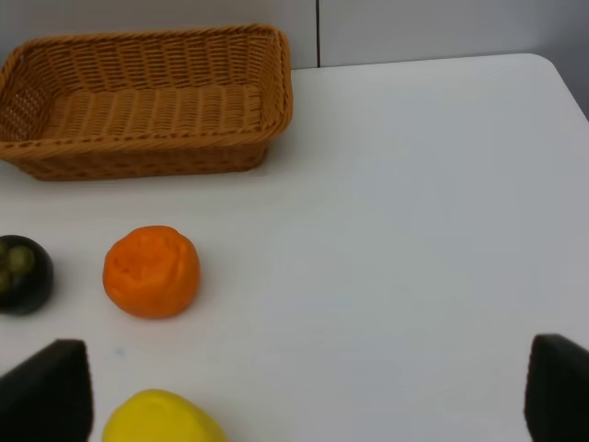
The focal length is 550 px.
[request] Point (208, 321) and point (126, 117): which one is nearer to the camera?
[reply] Point (208, 321).
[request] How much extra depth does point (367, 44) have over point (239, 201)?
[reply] 11.7 centimeters.
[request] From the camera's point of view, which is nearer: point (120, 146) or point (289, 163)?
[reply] Point (120, 146).
